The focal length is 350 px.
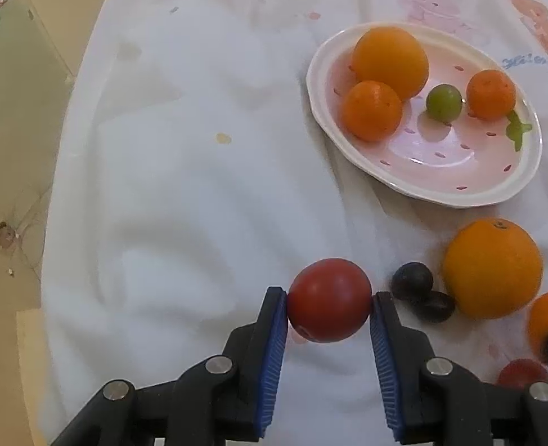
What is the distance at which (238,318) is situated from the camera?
17.7 cm

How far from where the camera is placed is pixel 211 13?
284mm

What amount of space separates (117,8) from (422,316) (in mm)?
389

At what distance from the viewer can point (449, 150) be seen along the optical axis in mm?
242

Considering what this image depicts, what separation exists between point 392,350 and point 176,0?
354 millimetres

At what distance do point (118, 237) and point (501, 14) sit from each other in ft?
1.498

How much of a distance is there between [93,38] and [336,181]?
289 mm

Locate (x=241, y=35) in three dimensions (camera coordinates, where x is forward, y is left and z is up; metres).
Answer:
(0.277, 0.034, 0.165)

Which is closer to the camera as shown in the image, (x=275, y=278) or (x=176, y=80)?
(x=275, y=278)

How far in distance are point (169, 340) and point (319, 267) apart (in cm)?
10.3

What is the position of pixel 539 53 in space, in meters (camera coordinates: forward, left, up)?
(0.259, -0.279, 0.185)

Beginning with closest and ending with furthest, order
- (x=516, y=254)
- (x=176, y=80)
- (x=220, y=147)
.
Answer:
(x=516, y=254)
(x=220, y=147)
(x=176, y=80)

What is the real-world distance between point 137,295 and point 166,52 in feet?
0.636

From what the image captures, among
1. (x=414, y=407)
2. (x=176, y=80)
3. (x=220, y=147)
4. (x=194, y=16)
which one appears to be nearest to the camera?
(x=414, y=407)

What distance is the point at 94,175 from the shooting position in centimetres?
23.2

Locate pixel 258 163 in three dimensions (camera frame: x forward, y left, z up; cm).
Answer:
(21.5, 1.0, 3.7)

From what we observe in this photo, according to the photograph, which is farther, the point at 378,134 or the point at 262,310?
the point at 378,134

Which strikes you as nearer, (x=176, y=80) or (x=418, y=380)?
(x=418, y=380)

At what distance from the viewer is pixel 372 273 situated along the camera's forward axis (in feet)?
0.642

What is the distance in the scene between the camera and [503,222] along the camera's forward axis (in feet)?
0.563

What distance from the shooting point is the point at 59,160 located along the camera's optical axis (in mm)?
262

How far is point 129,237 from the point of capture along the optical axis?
19.9cm

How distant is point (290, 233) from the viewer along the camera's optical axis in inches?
7.83
